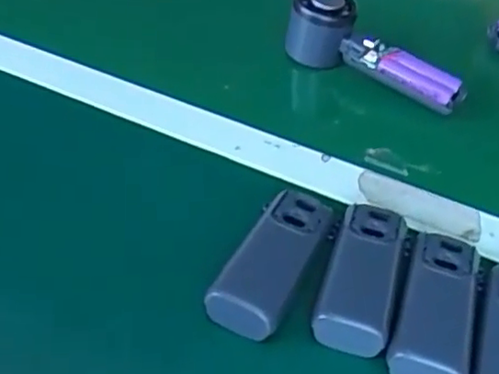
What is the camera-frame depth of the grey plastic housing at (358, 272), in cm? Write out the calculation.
Edge pixels: (377, 207), (343, 352)
Physical span parallel to the image plane ≈ 8.7 cm
Span in the image = √((377 - 343)² + (352 - 207)²) = 149 px
Focal length ≈ 640 px
Depth = focal length · physical span / span in the image = 640 · 8.7 / 149 = 37.4 cm
